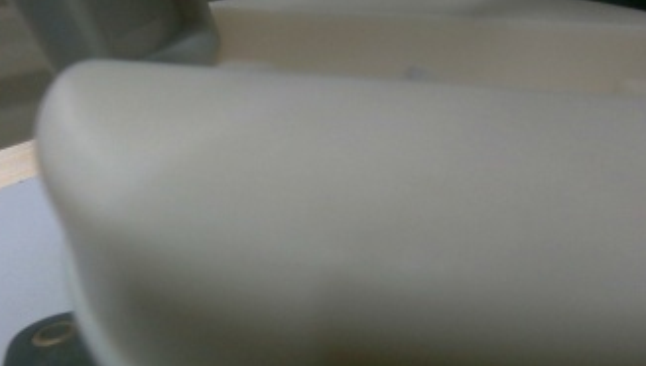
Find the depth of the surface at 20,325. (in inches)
6.3 in
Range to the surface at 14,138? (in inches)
48.3 in
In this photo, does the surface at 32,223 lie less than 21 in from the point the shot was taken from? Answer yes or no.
yes
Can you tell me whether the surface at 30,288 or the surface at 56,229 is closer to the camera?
the surface at 30,288
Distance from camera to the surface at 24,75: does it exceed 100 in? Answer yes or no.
no
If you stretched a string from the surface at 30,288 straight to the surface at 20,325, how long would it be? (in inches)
0.8 in
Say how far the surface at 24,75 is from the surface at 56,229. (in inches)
47.9 in
